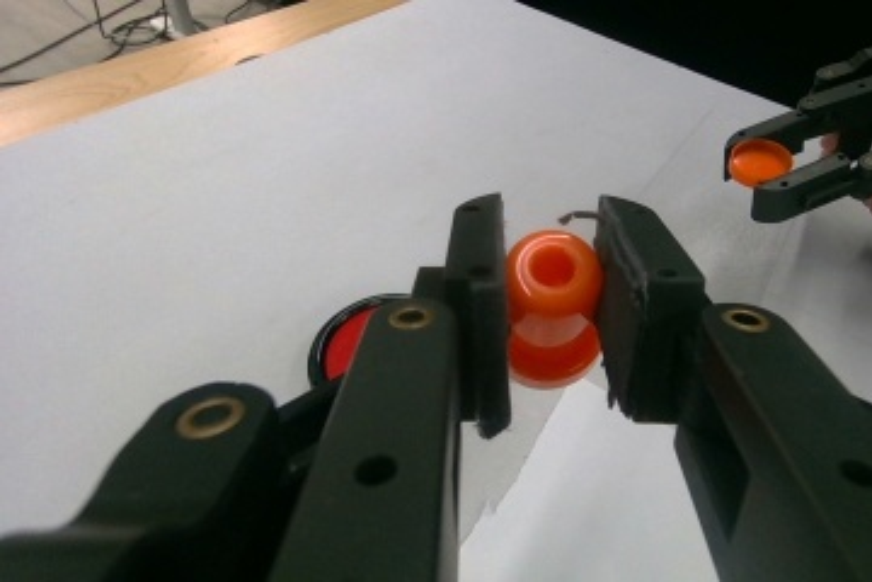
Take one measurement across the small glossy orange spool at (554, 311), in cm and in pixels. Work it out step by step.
Physical size ≈ 3.2 cm
Edges: (554, 231), (554, 386)
Size in pixels = 386 − 231 = 155 px
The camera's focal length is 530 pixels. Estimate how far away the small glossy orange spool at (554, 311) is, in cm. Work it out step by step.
Distance = focal length × physical size / size in pixels = 530 × 3.2 / 155 = 10.9 cm
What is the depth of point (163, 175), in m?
0.29
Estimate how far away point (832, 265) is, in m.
0.32
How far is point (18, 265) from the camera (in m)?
0.24
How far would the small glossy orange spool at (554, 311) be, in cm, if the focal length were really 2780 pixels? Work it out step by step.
Distance = focal length × physical size / size in pixels = 2780 × 3.2 / 155 = 57.4 cm
